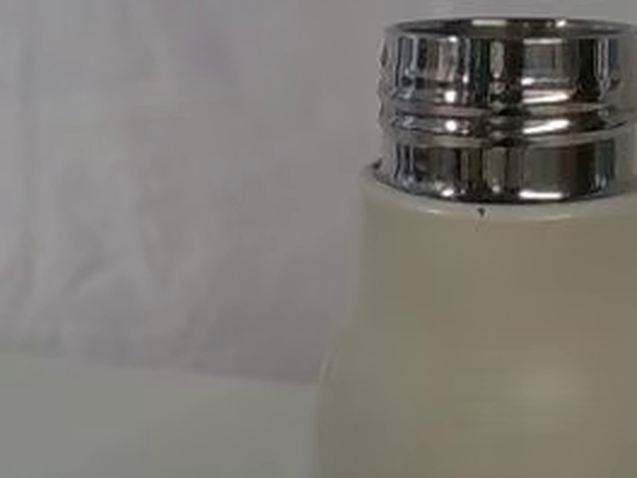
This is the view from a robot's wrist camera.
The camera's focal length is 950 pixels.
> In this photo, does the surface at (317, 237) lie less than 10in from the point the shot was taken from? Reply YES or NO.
NO
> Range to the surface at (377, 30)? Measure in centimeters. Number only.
54
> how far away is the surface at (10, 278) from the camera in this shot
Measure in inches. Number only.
27
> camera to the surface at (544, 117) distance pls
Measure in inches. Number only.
5
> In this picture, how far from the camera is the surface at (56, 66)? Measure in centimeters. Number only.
62
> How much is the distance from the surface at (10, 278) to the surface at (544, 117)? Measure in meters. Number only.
0.60
